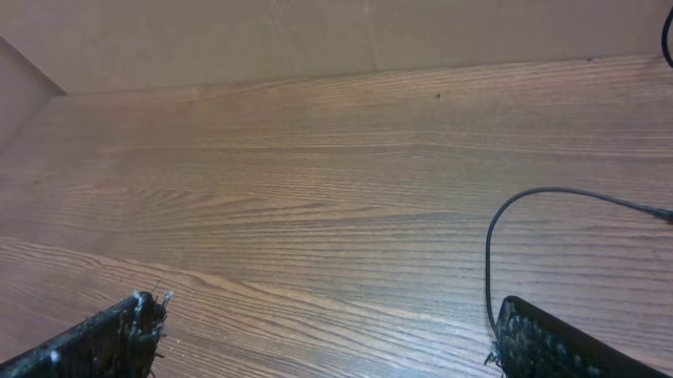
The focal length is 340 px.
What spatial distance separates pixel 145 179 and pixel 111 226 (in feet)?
0.310

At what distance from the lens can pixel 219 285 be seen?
1.436ft

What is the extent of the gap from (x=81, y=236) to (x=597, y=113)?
30.66 inches

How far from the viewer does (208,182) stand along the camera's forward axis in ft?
1.793

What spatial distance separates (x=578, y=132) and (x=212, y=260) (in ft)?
1.613

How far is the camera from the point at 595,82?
44.0 centimetres

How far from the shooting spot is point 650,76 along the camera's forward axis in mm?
423

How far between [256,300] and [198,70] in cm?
48.9

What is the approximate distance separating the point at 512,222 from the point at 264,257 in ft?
0.981

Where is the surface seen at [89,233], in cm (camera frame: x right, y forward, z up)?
(-40.4, 56.1, -7.7)

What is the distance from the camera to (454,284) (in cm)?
35.7

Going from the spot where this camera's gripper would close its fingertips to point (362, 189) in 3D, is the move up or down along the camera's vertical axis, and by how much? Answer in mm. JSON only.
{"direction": "up", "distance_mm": 32}

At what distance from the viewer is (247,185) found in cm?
51.8

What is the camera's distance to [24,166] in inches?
29.09

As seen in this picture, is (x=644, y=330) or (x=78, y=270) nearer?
(x=644, y=330)

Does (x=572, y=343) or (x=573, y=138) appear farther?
(x=573, y=138)

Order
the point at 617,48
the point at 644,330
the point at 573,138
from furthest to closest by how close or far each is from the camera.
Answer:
1. the point at 617,48
2. the point at 573,138
3. the point at 644,330

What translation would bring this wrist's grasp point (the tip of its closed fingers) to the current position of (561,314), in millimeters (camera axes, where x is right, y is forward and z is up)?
(213, 220, -84)

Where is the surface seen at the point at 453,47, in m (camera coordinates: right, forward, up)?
(0.178, 0.502, 0.207)

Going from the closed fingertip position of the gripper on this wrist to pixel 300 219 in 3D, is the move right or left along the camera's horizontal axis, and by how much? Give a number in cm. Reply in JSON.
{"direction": "left", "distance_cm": 4.4}

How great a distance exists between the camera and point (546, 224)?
363 mm

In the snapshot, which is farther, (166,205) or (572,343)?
(166,205)

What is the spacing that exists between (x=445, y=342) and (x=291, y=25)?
1.613ft

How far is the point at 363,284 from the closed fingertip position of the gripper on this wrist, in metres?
0.302

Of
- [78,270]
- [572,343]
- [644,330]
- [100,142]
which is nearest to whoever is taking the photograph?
[572,343]

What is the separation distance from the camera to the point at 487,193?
0.400 meters

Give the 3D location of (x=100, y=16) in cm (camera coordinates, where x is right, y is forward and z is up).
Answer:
(-43.0, 62.3, 31.6)
